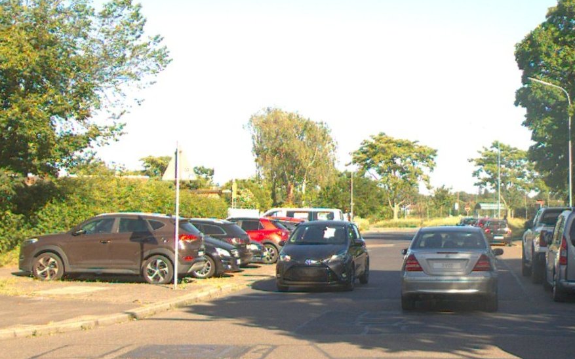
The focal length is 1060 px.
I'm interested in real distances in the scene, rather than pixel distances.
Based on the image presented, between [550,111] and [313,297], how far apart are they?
43.9 metres

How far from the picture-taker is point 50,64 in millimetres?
30805

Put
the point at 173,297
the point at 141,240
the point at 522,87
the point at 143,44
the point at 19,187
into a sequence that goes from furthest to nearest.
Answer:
the point at 522,87, the point at 143,44, the point at 19,187, the point at 141,240, the point at 173,297

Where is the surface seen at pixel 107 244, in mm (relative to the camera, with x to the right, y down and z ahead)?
(-4285, 1482, 25688)

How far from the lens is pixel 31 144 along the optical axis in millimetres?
29759

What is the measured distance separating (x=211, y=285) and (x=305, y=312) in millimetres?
7780

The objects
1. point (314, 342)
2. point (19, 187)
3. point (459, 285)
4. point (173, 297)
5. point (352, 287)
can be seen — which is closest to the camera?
point (314, 342)

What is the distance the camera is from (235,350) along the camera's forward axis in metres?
12.7

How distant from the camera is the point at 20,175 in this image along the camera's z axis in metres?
30.5

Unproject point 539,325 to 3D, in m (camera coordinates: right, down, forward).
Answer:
(3.75, 2.07, 15.42)

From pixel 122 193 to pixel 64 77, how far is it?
21.5 feet

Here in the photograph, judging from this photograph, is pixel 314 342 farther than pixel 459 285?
No

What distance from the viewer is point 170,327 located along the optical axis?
625 inches

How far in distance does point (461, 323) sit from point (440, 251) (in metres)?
2.03

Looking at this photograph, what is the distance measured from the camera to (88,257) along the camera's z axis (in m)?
25.8

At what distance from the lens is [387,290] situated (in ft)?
75.2

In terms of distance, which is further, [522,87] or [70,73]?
[522,87]

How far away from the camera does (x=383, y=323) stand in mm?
15995

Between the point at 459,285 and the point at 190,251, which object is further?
the point at 190,251

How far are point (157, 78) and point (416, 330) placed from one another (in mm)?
20407

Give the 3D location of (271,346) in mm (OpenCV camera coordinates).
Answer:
(-189, 1956, 12970)

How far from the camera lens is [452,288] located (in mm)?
17262

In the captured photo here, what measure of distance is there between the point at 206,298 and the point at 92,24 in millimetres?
13163
